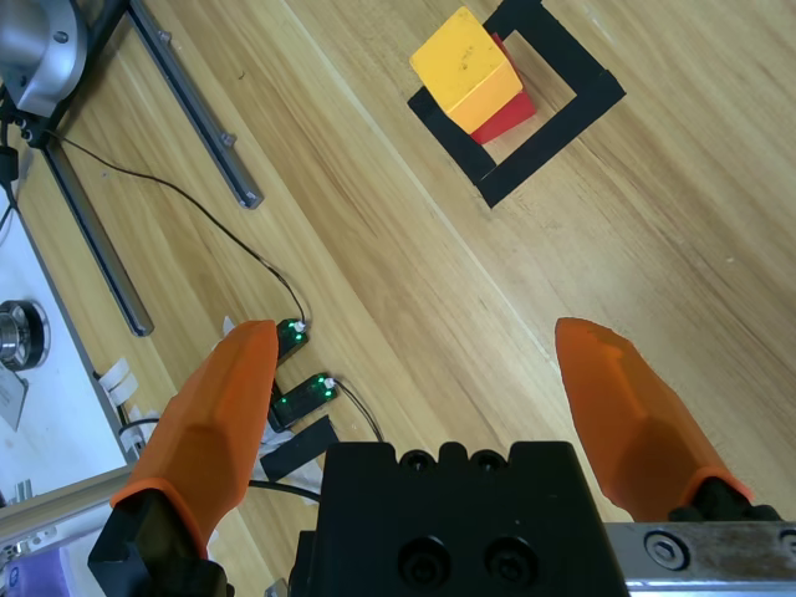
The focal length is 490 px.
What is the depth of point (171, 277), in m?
0.473
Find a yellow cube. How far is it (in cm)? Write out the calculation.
Pixel: (460, 65)
Endpoints: (434, 34), (497, 110)
Apparent size = sqrt((497 - 434)^2 + (110 - 34)^2) = 99 px
True size ≈ 5.1 cm
Distance = focal length * true size / apparent size = 490 * 5.1 / 99 = 25.2 cm
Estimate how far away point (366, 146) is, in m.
0.366
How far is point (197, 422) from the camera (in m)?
0.096
